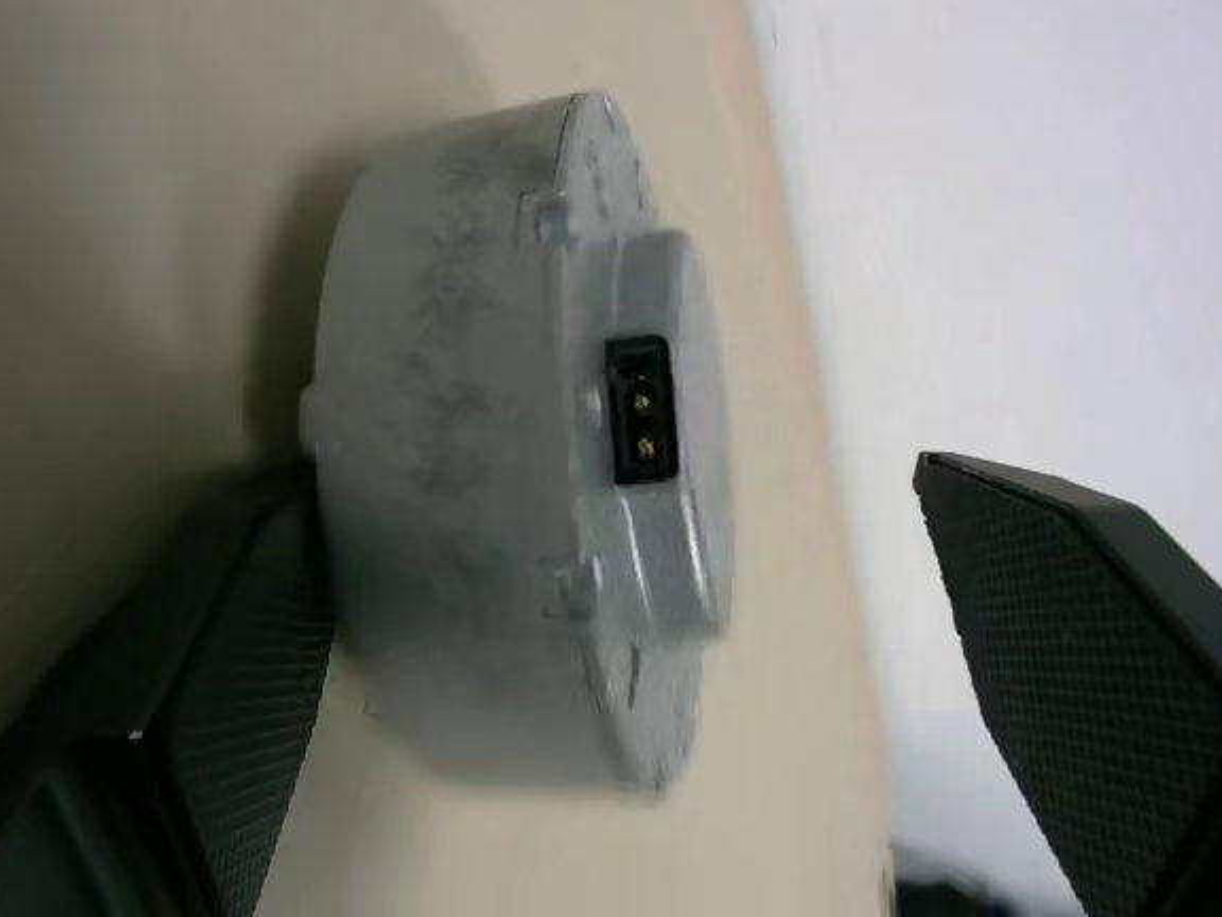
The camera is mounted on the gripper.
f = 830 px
Report the depth value at the small dark rectangular socket at <637, 408>. Answer in inches. Spell it out. Answer: Three inches.
